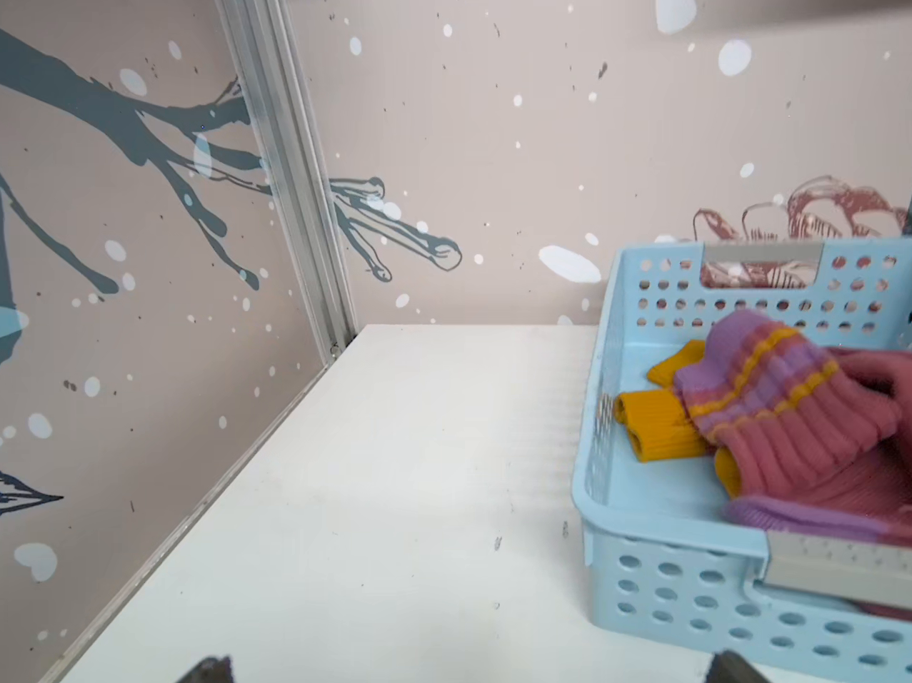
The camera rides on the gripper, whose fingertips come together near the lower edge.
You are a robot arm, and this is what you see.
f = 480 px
How far should the hand move laterally to line up with the maroon-purple socks at <818, 428>?
6.6 inches to the right to line up with the maroon-purple socks at <818, 428>.
How much farther forward along the tool axis is the maroon-purple socks at <818, 428> than the fingertips?
Approximately 5.2 inches.
Side offset from my fingertips to the blue basket at <588, 466>?
That's 2.0 inches to the right.
